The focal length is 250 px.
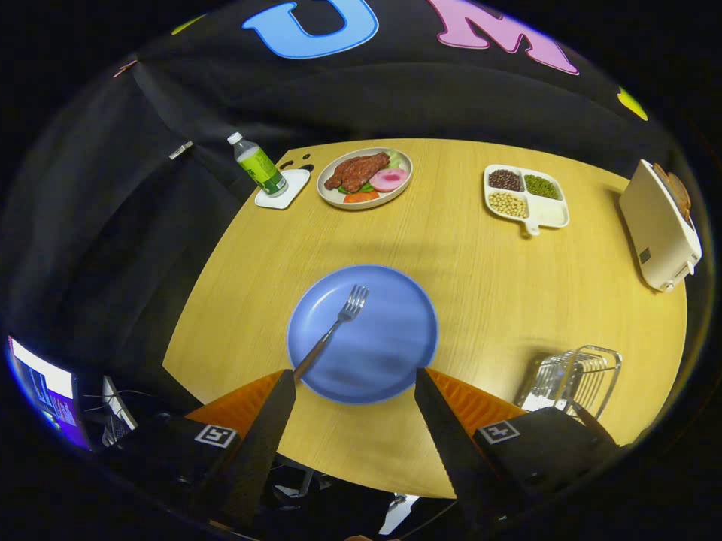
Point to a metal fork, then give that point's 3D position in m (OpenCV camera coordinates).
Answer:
[344,315], at (-0.024, 0.073, 0.339)

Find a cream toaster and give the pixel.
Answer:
(660,225)

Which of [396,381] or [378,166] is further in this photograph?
[378,166]

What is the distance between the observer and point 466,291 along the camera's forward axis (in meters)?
0.314

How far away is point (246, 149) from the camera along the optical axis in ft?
1.449

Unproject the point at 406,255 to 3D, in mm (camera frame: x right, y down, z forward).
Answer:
(70, -28, 375)

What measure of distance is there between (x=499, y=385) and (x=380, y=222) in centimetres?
35.0

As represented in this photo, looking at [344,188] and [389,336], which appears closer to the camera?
[389,336]

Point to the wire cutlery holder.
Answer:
[576, 376]

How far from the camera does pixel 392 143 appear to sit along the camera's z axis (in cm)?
58.3

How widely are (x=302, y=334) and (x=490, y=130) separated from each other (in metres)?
0.691

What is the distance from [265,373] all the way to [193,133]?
94.3 cm

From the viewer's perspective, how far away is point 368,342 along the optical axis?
12.32 inches

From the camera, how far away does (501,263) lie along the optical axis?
32.0 centimetres

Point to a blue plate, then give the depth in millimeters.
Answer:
[388,338], 307 millimeters

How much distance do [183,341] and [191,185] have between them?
70.3 centimetres

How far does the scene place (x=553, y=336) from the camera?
0.787 ft

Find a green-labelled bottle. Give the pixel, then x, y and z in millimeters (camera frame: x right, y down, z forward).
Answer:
[259, 165], at (-231, -278, 484)

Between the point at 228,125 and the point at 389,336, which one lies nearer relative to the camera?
the point at 389,336

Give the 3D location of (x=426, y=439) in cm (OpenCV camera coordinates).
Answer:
(8.2, 23.6, 22.4)

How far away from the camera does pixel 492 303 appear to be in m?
0.294

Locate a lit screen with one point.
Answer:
(46,391)

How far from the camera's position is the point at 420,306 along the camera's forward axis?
31.4cm
